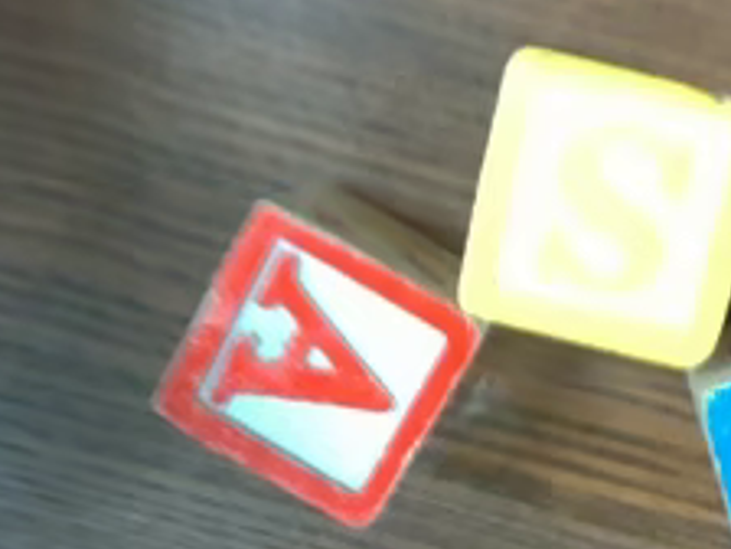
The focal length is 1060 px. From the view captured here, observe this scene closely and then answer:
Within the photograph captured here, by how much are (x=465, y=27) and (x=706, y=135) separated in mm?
44

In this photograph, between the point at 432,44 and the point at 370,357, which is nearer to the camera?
the point at 370,357

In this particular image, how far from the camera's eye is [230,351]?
12.6 centimetres

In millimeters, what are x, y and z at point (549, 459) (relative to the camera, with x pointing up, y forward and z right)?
(-27, 150, 27)

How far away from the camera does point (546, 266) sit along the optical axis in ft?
0.38

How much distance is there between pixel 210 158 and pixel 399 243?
35 mm

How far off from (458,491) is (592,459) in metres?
0.02

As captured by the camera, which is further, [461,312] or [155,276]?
[155,276]

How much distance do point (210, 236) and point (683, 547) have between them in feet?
0.27

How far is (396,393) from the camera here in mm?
122

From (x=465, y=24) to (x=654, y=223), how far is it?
0.148ft

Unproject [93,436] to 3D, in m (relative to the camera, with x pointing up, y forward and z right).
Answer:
(-0.024, 0.165, -0.040)

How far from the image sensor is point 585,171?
0.11 meters

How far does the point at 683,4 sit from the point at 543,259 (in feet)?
0.15

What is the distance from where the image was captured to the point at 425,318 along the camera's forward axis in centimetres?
12.0

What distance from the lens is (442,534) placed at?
15.5 centimetres

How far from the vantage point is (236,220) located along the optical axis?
15.5 centimetres

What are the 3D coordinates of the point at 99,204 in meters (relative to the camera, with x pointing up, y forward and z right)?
(0.010, 0.159, -0.037)

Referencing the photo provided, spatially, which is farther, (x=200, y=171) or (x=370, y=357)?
(x=200, y=171)

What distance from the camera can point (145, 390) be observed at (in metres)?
0.16

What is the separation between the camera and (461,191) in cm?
14.7
